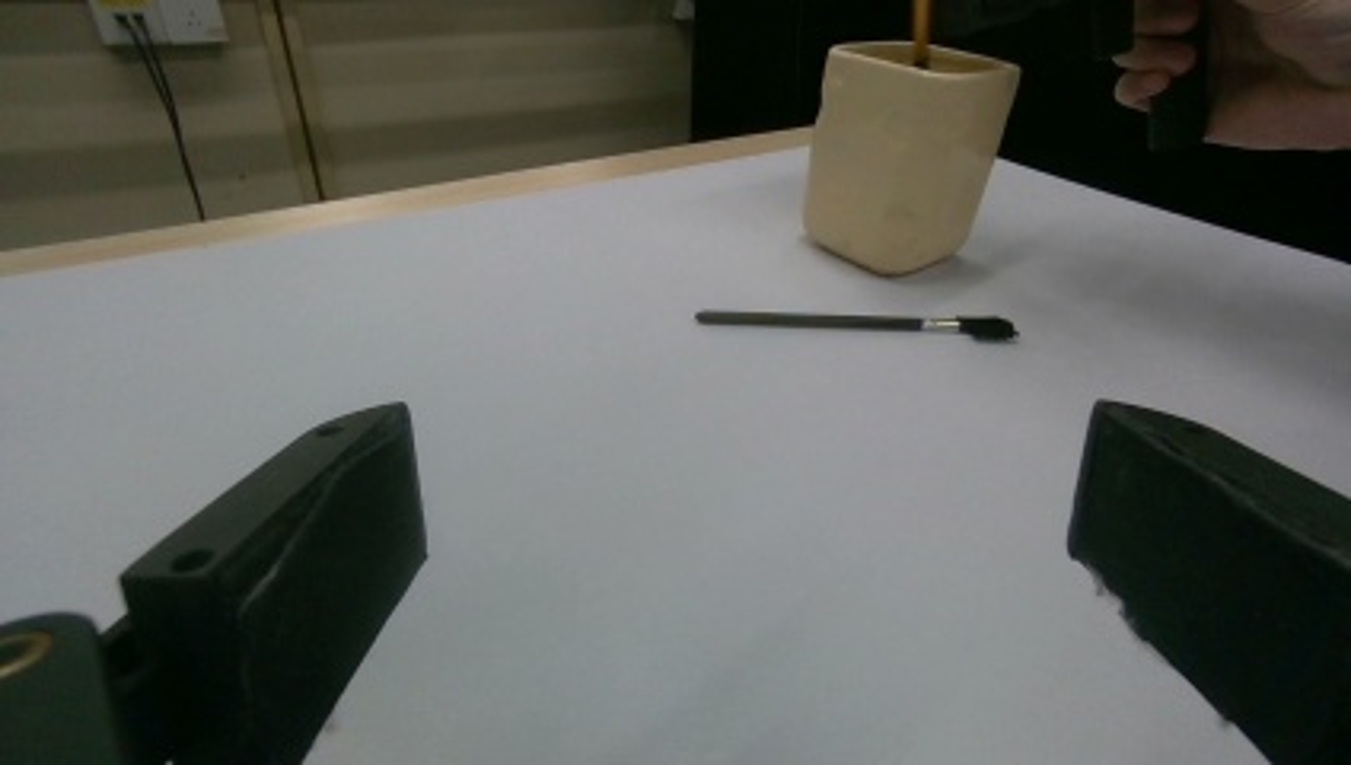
[request] Report the depth value at the cup at pixel (912, 119). Measure in m. Leave out the unit.
[reply] 0.339
[request] How wide is the cup at pixel (912, 119), so I know how far to open the claw, in m? Leave out the unit.
[reply] 0.097
